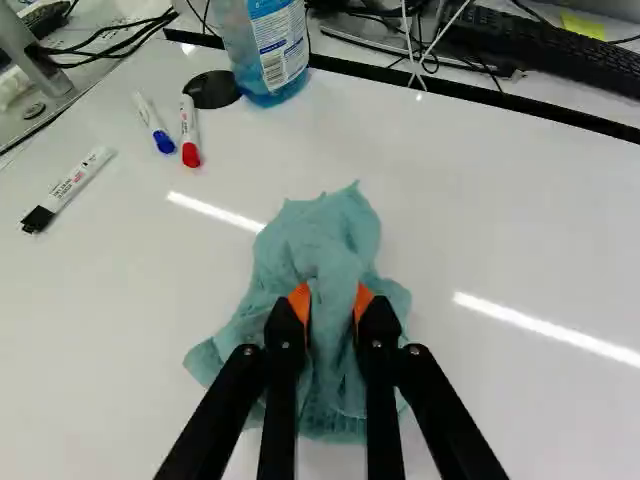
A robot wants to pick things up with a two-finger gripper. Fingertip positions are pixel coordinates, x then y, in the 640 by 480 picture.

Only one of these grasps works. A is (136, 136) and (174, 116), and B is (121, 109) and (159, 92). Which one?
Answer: A

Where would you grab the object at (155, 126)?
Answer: [[139, 128], [167, 116]]

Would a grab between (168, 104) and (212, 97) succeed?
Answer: No

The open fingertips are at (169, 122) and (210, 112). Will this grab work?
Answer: Yes

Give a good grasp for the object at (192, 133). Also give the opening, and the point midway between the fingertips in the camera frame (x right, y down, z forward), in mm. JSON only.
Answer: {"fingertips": [[177, 134], [205, 128]], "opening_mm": 35, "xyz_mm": [-174, -149, 300]}

